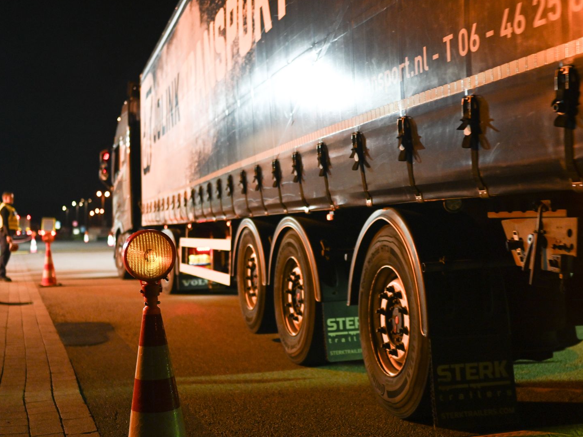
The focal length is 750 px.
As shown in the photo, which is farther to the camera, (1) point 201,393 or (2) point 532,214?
(1) point 201,393

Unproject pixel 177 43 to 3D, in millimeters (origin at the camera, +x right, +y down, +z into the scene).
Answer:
(-1671, -2575, 11156)

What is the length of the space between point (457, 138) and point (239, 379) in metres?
3.09

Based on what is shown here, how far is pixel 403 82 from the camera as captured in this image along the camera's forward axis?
467 centimetres

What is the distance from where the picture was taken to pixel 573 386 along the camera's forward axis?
5700 mm

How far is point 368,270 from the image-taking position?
5.21 m

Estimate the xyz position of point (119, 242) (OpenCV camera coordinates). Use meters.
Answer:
(-4.02, 0.57, 17.69)

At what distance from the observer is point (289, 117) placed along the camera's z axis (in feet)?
21.8

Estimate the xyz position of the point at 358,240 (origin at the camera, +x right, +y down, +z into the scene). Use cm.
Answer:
(48, 16, 541)

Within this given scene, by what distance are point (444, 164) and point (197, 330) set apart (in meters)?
5.46

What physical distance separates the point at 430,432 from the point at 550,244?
4.85 ft

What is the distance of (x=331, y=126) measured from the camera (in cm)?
576

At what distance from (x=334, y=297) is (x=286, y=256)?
3.06 feet

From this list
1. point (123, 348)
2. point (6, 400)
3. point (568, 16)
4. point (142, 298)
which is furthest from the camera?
point (142, 298)

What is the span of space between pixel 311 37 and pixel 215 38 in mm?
3037

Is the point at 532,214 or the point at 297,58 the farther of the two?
the point at 297,58

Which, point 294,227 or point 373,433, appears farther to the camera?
point 294,227

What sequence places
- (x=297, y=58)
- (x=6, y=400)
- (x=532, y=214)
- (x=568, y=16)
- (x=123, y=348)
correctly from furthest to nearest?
(x=123, y=348) > (x=297, y=58) > (x=6, y=400) > (x=532, y=214) > (x=568, y=16)

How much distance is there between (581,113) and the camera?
10.8 ft

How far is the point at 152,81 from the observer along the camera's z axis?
45.6 feet

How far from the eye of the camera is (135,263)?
3.78 m

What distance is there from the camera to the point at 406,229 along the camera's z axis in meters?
4.62

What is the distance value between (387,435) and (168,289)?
378 inches
